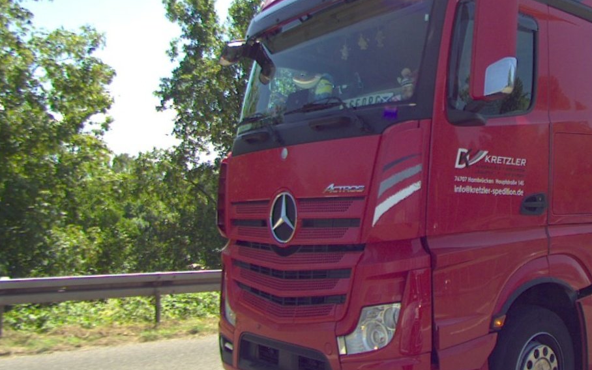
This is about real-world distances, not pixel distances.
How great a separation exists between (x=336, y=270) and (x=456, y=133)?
1636 mm

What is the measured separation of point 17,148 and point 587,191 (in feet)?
41.1

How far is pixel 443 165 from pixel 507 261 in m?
0.76

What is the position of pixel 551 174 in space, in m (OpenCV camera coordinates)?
(1.81, -0.07, 4.43)

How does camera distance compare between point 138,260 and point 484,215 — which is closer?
point 484,215

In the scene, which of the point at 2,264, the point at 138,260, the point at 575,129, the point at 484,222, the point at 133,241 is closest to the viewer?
the point at 484,222

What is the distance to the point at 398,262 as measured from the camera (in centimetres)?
437

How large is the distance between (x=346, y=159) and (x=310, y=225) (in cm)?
73

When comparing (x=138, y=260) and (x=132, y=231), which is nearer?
(x=138, y=260)

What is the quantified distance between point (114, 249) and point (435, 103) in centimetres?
1781

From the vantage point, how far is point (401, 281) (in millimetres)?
4295

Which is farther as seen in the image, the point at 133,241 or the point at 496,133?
the point at 133,241

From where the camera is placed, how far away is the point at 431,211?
4078 mm

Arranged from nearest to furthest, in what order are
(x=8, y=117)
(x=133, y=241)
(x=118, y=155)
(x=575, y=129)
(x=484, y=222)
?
(x=484, y=222)
(x=575, y=129)
(x=8, y=117)
(x=118, y=155)
(x=133, y=241)

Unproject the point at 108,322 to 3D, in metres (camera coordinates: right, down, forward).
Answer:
(-2.65, 1.91, 9.56)

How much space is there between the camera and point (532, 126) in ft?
14.2

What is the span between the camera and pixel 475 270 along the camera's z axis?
158 inches

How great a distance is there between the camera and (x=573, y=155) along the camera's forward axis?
459 centimetres

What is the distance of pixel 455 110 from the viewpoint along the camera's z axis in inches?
162

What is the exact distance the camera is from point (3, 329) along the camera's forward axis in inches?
393

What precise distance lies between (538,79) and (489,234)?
1.01 metres

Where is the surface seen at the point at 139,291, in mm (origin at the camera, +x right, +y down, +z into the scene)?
(-2083, 1395, 8998)

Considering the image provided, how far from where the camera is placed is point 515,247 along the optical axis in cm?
418
